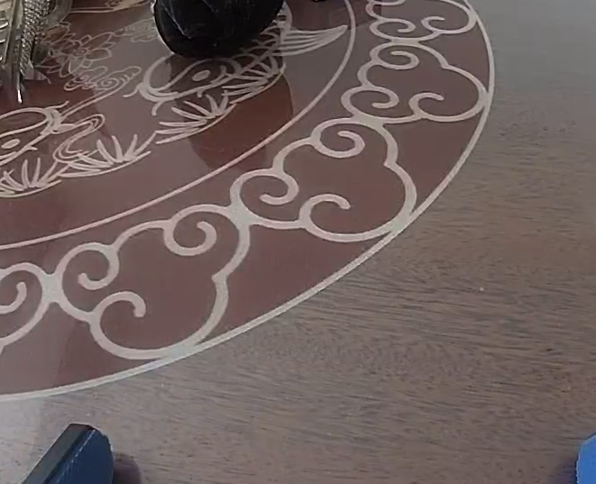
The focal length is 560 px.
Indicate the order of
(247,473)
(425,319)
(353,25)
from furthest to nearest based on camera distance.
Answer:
(353,25) → (425,319) → (247,473)

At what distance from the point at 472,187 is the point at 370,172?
3.0 centimetres

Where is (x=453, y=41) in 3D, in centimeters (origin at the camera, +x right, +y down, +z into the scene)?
(6.2, -8.2, 20.8)

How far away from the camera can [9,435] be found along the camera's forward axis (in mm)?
118

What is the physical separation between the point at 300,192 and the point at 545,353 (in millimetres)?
81

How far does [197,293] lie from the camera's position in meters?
0.140

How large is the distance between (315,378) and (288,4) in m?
0.177

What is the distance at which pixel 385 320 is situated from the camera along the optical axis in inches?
5.19

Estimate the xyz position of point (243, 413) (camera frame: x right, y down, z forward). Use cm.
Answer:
(-1.2, 3.8, 11.9)

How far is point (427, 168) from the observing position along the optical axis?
163mm

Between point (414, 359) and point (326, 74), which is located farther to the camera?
point (326, 74)

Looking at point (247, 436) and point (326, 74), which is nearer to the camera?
point (247, 436)

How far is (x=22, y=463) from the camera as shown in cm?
11.3

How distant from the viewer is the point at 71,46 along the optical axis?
0.746 ft

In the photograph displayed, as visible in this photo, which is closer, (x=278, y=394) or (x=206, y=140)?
(x=278, y=394)

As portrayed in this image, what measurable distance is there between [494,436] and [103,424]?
89 mm

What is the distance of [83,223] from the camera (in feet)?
0.519

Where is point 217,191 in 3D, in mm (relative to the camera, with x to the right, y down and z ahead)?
(-24, -15, 162)

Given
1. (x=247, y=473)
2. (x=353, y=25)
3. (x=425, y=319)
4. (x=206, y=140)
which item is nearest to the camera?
(x=247, y=473)

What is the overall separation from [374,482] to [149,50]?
7.34 inches

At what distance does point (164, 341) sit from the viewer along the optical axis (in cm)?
13.2

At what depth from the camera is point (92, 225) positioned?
157 millimetres

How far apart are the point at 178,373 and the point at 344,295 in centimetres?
4.5
